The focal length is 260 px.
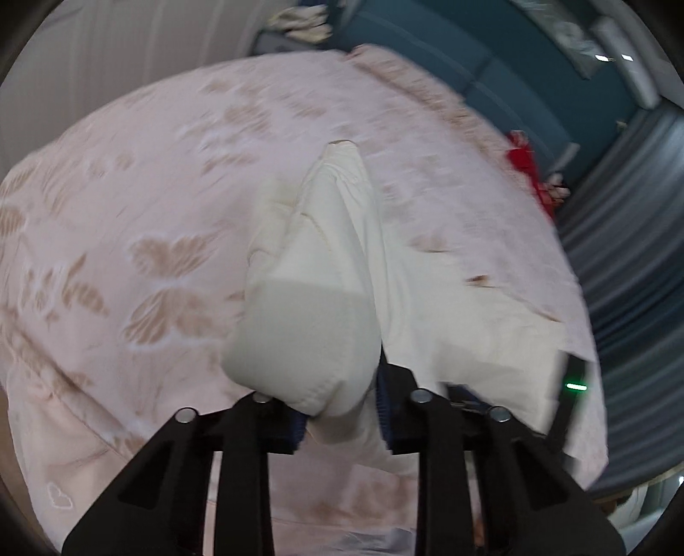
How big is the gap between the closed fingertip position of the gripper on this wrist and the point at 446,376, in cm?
21.7

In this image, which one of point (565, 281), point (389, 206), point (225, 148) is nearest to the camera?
point (225, 148)

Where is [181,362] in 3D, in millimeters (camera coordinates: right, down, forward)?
(-125, 66, 169)

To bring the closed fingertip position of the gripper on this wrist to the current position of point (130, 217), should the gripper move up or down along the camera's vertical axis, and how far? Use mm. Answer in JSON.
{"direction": "up", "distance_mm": 97}

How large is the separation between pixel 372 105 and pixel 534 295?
29.39 inches

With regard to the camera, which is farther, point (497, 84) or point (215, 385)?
point (497, 84)

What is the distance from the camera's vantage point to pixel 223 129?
0.337 metres

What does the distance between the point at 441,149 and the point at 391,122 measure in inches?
8.36

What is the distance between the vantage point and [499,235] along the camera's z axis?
2.022ft

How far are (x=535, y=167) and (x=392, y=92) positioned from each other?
1124mm

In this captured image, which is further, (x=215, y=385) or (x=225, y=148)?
(x=225, y=148)

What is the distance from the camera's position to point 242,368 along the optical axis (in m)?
0.078

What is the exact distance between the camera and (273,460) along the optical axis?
165 mm

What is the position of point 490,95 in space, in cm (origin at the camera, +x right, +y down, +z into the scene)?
(103.8, -127.6, 128.8)

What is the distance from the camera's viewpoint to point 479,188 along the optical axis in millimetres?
751

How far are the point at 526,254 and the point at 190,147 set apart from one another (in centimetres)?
87.6

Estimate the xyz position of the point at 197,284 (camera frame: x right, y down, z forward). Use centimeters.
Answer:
(-12.8, 0.6, 20.9)

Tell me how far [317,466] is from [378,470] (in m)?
0.060

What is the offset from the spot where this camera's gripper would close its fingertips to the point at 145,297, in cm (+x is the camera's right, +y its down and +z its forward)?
(-16.5, -1.8, 4.6)

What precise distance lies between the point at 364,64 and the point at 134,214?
142.0cm

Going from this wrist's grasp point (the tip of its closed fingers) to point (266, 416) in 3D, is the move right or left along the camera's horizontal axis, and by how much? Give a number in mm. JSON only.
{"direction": "left", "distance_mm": 23}

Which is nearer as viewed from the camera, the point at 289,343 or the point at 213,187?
the point at 289,343

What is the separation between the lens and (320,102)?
21.62 inches

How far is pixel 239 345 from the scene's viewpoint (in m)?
0.077

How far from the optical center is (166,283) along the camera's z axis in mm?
193

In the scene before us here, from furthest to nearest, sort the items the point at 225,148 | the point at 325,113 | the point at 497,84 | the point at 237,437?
the point at 497,84 > the point at 325,113 > the point at 225,148 > the point at 237,437

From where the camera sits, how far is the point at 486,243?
53.9 cm
